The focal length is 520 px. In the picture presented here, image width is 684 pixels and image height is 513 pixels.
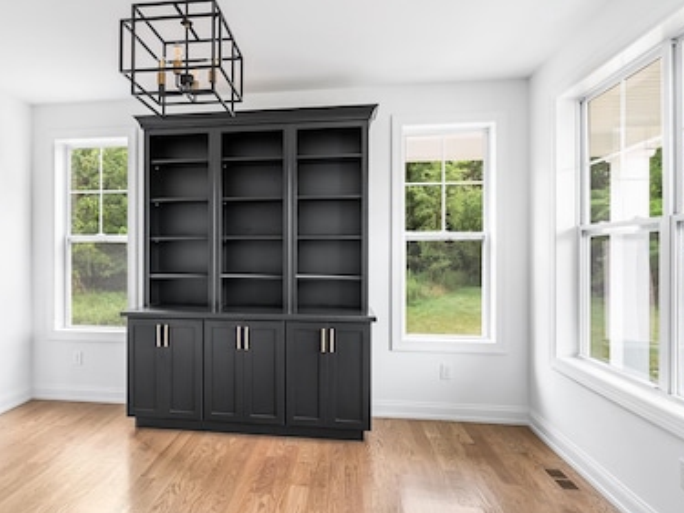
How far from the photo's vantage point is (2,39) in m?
3.06

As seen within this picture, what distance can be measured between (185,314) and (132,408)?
0.84 m

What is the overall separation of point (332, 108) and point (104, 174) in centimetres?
224

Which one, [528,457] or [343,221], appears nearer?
[528,457]

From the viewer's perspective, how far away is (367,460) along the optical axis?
345 cm

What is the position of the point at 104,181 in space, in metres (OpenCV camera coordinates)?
(-2.22, -0.70, 4.57)

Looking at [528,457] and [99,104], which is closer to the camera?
[528,457]

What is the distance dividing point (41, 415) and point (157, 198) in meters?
2.05

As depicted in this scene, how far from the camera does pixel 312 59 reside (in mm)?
3715

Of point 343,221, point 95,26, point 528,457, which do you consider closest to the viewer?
point 95,26

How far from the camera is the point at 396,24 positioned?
322cm

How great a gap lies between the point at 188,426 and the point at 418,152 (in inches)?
114

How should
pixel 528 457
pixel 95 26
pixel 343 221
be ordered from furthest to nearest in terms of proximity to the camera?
pixel 343 221
pixel 528 457
pixel 95 26

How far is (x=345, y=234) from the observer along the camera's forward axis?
168 inches

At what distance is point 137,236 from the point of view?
4430 millimetres

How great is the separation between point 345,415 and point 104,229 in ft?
8.94

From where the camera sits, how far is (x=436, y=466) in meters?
3.41

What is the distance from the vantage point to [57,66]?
3568mm

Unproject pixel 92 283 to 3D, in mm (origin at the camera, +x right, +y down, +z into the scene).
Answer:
(-2332, 255, 4556)

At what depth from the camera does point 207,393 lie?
3.85m

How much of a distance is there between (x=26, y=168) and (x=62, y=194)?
0.38m

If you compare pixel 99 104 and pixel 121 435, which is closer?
pixel 121 435

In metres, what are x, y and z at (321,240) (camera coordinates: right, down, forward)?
(-0.19, -0.14, 4.27)
